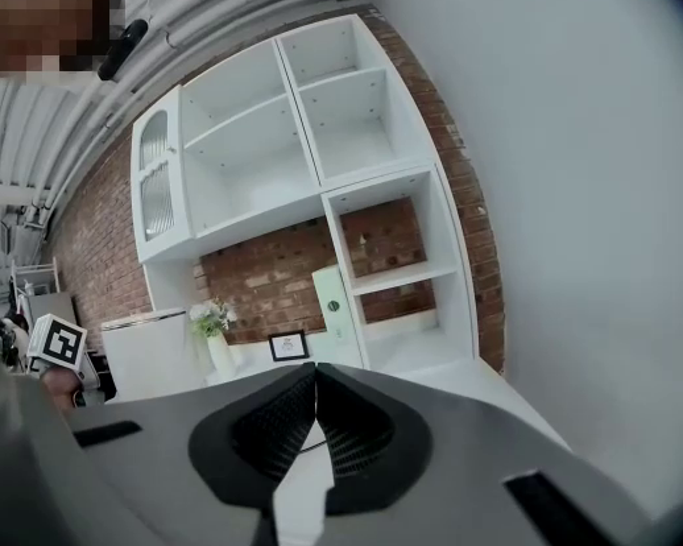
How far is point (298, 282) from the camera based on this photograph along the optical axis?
0.81 metres

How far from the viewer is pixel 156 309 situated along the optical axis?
0.55 m

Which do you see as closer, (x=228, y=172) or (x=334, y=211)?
(x=334, y=211)

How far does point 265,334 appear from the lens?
853 mm

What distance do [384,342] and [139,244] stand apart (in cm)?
96.9

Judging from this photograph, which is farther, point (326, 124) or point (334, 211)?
point (326, 124)

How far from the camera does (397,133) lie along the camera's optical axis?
55.4cm

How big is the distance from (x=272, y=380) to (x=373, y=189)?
0.50 metres

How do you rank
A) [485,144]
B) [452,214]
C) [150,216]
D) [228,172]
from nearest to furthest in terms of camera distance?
[452,214], [150,216], [485,144], [228,172]

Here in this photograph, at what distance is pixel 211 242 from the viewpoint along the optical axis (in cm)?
59.6

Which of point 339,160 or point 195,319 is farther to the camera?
point 339,160

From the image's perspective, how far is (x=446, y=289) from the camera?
557 mm

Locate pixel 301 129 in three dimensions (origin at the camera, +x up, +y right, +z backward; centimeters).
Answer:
(37.6, -9.8, -44.5)

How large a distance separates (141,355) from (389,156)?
850 mm

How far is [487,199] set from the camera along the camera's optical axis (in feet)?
2.31

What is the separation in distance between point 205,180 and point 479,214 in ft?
3.50

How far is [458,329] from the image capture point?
1.704ft

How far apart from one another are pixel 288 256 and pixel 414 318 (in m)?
0.55

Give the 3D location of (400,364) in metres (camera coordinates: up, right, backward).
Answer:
(-0.261, 0.171, -0.538)

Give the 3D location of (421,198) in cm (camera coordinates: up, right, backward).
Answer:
(21.6, 23.7, -55.1)

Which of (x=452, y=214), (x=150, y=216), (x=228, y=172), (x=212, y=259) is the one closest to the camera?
(x=452, y=214)

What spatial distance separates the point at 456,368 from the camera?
45.8cm

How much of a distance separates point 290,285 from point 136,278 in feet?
3.66
